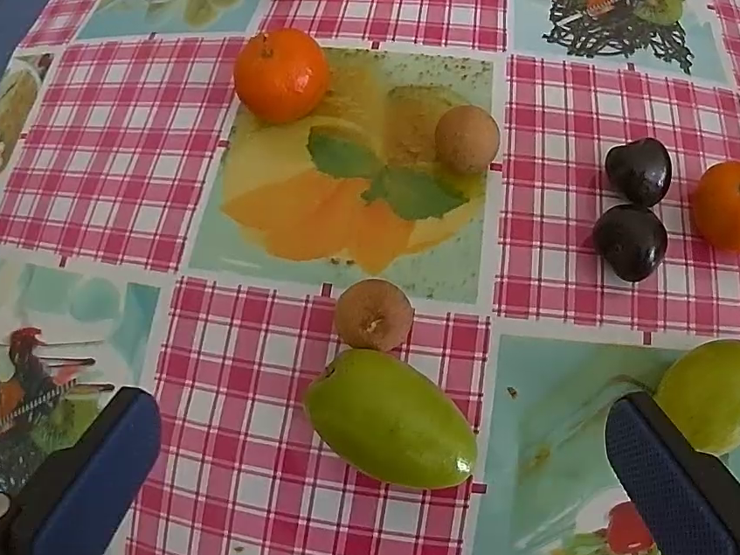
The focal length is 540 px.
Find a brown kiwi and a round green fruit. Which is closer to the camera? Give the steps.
Brown kiwi: pixel (371, 311), depth ≈ 16.9 cm
Round green fruit: pixel (716, 393), depth ≈ 14.0 cm
Depths: 14.0 < 16.9
Closer: round green fruit
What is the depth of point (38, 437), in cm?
17.7
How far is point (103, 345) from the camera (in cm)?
19.1
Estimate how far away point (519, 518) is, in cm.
15.7
